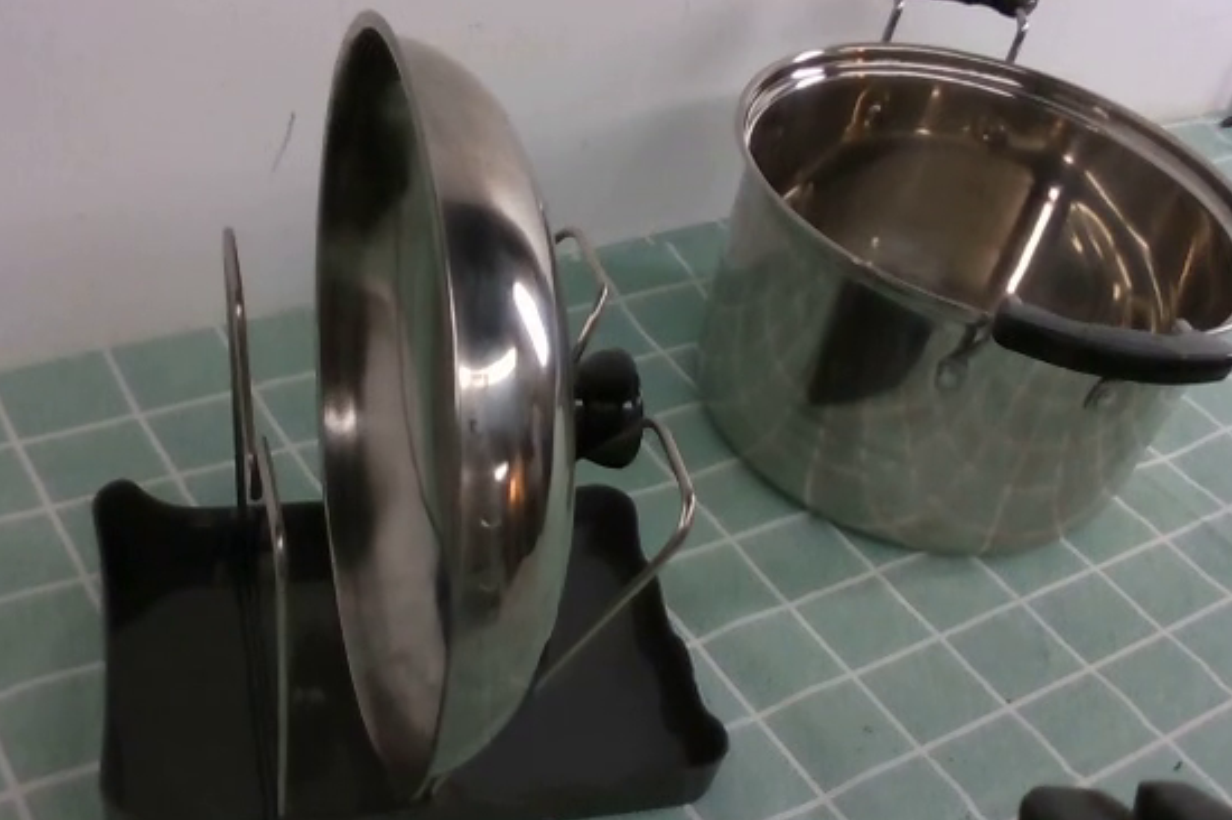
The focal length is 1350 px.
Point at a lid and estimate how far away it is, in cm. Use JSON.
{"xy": [449, 303], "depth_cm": 33.4}
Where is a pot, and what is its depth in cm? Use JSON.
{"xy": [982, 278], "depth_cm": 70.7}
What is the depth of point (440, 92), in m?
0.361
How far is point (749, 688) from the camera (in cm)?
54.9
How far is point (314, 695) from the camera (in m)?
0.503
